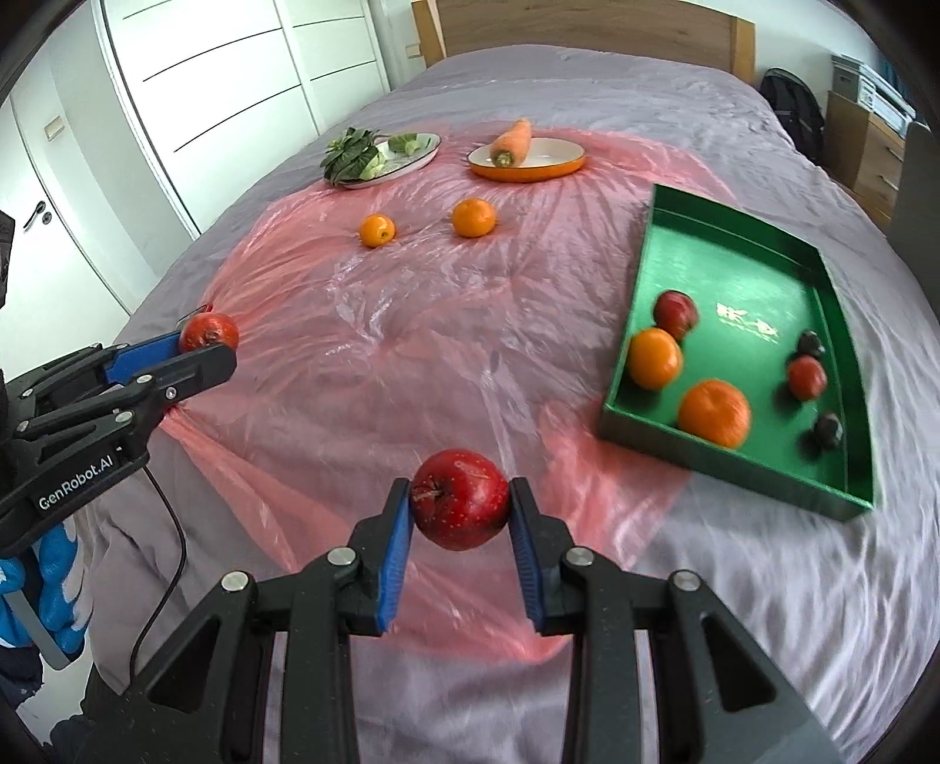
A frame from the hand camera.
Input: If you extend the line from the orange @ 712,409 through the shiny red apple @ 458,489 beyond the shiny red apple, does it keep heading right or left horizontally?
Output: left
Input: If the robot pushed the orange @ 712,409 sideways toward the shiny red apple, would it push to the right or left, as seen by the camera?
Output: left
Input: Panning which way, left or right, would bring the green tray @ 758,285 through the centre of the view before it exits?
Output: right
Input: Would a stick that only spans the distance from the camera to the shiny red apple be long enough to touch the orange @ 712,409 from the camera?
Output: no
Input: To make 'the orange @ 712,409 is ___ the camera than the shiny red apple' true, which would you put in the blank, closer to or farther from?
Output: farther from
